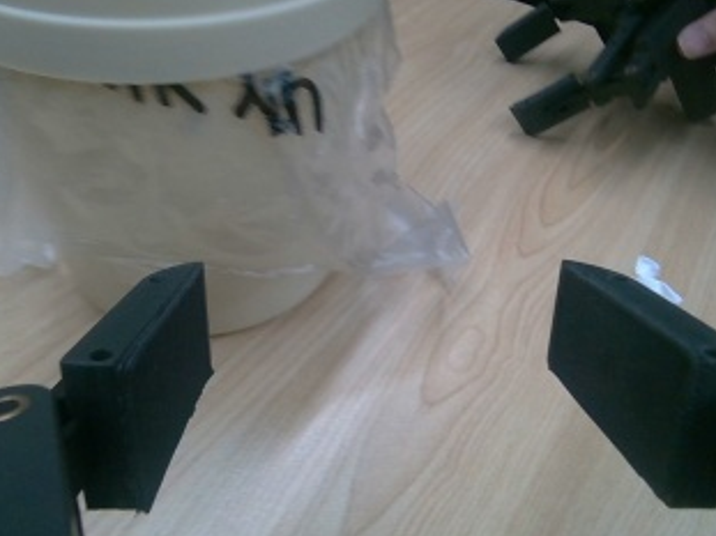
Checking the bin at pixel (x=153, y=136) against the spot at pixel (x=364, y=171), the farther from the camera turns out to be the spot at pixel (x=364, y=171).
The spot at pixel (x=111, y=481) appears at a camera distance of 6.6 cm.
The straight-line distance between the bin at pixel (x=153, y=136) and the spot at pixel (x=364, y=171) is 7.0 cm.
